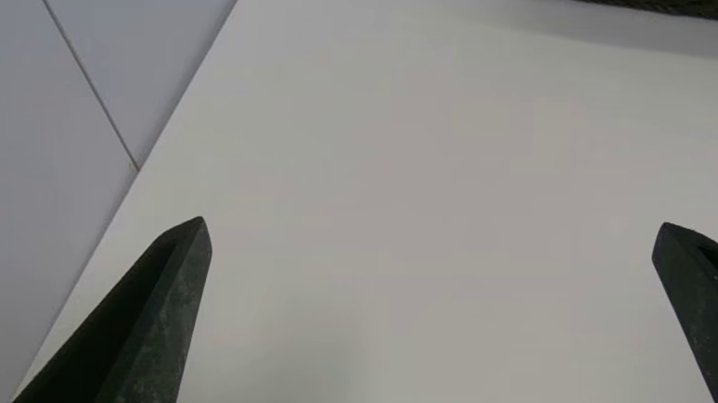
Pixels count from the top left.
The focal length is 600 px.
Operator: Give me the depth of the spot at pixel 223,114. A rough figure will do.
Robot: The distance between the lens and the spot at pixel 223,114 is 0.42 m.
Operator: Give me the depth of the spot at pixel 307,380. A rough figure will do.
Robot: The distance between the lens and the spot at pixel 307,380 is 0.31 m.
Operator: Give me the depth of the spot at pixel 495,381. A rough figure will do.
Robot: The distance between the lens and the spot at pixel 495,381 is 0.30 m.
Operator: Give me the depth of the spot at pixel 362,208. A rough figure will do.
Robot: The distance between the lens and the spot at pixel 362,208 is 0.37 m.
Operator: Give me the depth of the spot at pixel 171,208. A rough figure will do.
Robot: The distance between the lens and the spot at pixel 171,208 is 0.38 m.
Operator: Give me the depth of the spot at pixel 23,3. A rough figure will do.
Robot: The distance between the lens and the spot at pixel 23,3 is 0.30 m.
